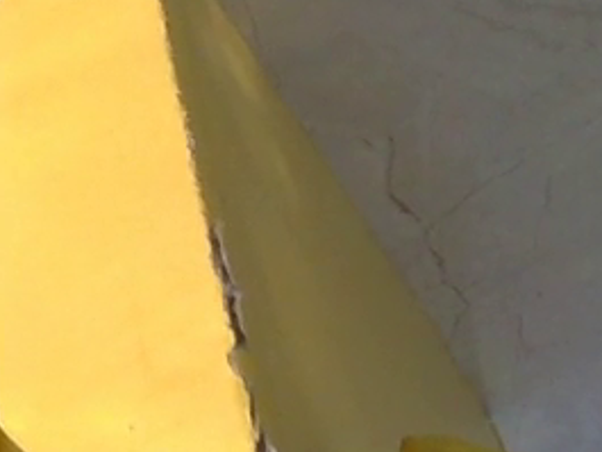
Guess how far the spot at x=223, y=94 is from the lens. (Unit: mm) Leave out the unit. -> 118
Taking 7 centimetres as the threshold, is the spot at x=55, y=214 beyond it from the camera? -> yes
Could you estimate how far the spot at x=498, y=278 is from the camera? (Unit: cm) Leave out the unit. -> 22.2
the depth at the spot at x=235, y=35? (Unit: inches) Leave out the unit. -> 5.8
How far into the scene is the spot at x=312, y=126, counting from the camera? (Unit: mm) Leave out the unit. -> 172
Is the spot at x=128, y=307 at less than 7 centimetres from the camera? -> no
